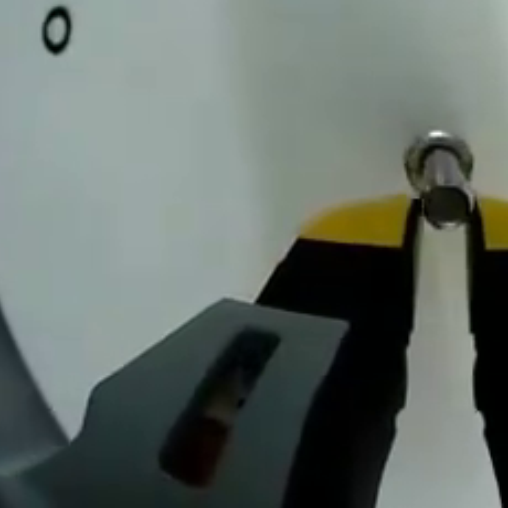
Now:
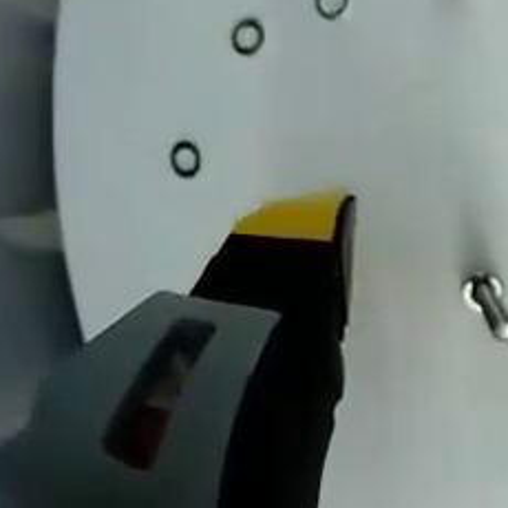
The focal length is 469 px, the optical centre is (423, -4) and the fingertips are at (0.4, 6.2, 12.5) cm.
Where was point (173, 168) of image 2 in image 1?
[45, 45]
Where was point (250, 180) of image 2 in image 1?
[127, 44]
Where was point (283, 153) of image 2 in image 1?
[161, 3]
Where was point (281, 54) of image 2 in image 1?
out of view
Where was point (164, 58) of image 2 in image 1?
out of view
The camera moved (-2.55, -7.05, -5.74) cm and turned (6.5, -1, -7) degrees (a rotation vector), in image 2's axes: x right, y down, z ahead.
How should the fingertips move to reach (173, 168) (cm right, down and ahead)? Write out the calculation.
In image 1: (45, 45)
Lens distortion: too large to triangulate
Estimated depth ≈ 20.3 cm
Right of the camera ≈ -12.7 cm
Down from the camera ≈ 8.8 cm
Offset = (right, down, depth) - fingertips = (-12.7, 8.8, 20.3) - (0.4, 6.2, 12.5) = (-13.1, 2.6, 7.8) cm
Would the fingertips close on that exact spot? no
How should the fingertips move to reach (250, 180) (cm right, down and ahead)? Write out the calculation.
In image 1: (127, 44)
Lens distortion: too large to triangulate
Estimated depth ≈ 20.3 cm
Right of the camera ≈ -8.3 cm
Down from the camera ≈ 8.8 cm
Offset = (right, down, depth) - fingertips = (-8.3, 8.8, 20.3) - (0.4, 6.2, 12.5) = (-8.7, 2.6, 7.8) cm
Would the fingertips close on that exact spot? no
